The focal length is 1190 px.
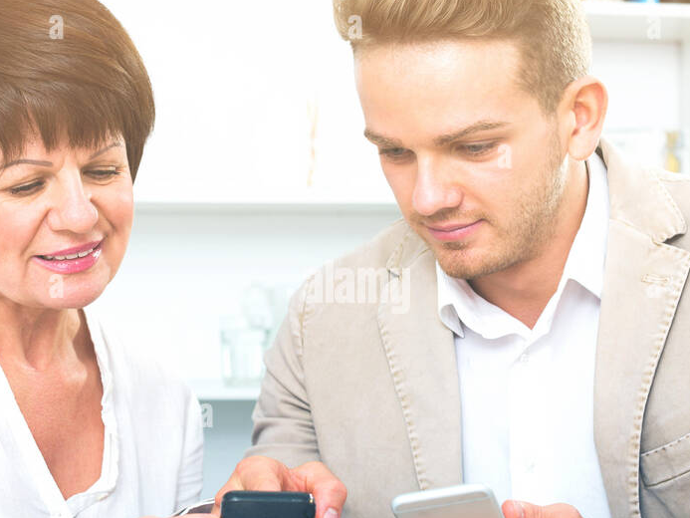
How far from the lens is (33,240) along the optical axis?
1.63 meters

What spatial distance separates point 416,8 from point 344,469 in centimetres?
69

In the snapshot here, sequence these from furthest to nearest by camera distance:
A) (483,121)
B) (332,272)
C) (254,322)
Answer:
1. (254,322)
2. (332,272)
3. (483,121)

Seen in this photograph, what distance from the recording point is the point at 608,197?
6.05 ft

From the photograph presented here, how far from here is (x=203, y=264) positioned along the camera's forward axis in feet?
12.0

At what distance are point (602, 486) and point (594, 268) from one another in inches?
12.6

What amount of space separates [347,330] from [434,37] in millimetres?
487

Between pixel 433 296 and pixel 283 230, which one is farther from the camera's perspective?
pixel 283 230

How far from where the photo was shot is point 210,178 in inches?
136

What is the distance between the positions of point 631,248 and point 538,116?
0.23 metres

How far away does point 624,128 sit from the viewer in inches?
146

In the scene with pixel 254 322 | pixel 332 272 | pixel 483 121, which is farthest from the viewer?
pixel 254 322

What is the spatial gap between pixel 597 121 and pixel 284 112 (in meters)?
1.74

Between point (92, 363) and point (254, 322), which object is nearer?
point (92, 363)

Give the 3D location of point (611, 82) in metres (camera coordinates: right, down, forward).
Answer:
(0.83, -0.55, 3.73)

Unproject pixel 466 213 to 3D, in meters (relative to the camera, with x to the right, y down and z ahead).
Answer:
(0.17, -0.06, 1.66)

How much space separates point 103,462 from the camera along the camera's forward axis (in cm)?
172

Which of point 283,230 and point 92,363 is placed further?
point 283,230

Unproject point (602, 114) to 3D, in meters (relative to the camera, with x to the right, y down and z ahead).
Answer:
(0.38, -0.21, 1.78)

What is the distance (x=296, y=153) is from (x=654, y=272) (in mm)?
1872

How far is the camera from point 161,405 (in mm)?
1873

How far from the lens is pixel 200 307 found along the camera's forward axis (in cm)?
363

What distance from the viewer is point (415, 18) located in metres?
1.62
